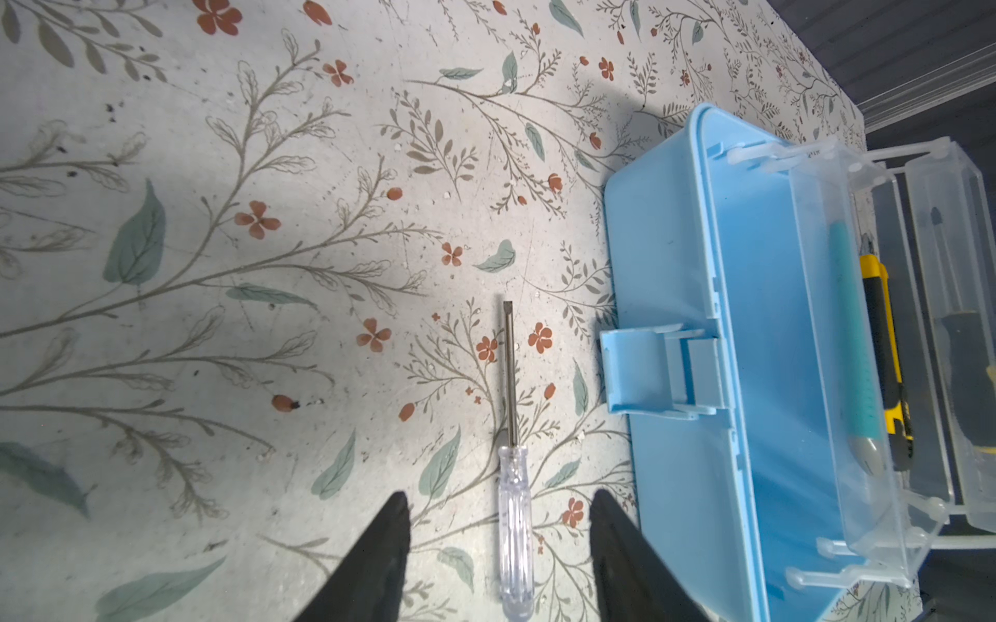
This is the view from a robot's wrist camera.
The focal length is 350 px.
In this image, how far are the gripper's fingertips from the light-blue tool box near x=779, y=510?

roughly 29.4 cm

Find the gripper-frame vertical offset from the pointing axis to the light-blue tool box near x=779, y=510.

16.1 cm down

